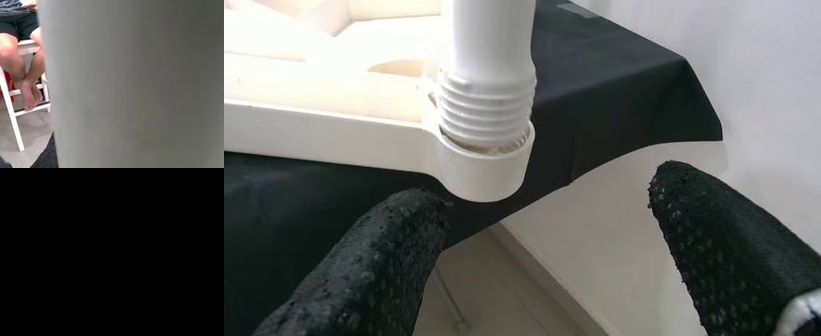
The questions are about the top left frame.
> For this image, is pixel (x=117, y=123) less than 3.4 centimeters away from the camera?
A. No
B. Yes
A
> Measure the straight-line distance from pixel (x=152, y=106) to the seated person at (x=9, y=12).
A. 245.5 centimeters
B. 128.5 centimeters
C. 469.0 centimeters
B
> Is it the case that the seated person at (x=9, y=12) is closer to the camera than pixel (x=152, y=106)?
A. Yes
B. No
B
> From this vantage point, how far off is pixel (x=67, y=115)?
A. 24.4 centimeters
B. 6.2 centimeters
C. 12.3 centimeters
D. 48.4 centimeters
B
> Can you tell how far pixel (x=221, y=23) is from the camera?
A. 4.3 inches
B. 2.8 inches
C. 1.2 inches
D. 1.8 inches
D
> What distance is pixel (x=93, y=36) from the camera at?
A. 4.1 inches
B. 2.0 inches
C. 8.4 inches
B
